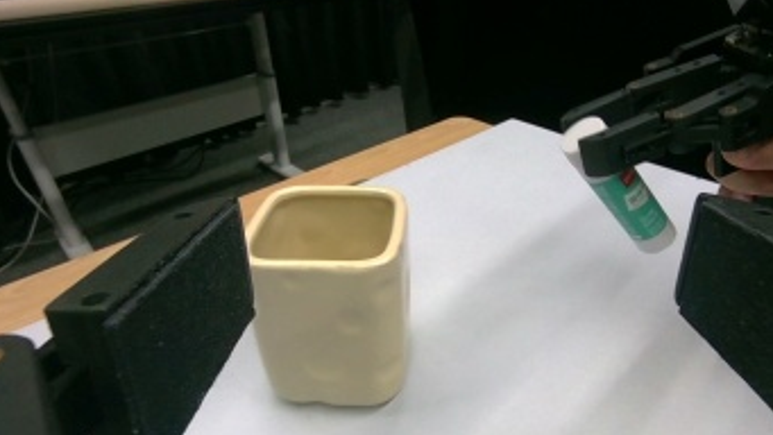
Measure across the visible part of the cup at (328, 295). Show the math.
Physical size: about 12.4 cm
Endpoints: (328, 186), (328, 402)
Size in the image = 402 - 186 = 216 px
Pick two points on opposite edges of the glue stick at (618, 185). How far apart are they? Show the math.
Physical size: about 2.3 cm
Endpoints: (600, 198), (636, 174)
Size in the image = sqrt((636 - 600)^2 + (198 - 174)^2) = 43 px
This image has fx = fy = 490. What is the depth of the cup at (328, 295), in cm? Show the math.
Distance from the camera = focal length * physical size / size in the image = 490 * 12.4 / 216 = 28.1 cm
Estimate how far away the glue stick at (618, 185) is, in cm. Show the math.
Distance from the camera = focal length * physical size / size in the image = 490 * 2.3 / 43 = 26.2 cm
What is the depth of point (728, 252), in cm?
8.6
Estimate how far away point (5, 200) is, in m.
1.531
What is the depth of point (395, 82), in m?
2.896
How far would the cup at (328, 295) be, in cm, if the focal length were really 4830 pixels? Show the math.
Distance from the camera = focal length * physical size / size in the image = 4830 * 12.4 / 216 = 277.3 cm
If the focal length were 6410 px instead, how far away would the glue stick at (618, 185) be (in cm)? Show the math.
Distance from the camera = focal length * physical size / size in the image = 6410 * 2.3 / 43 = 342.9 cm
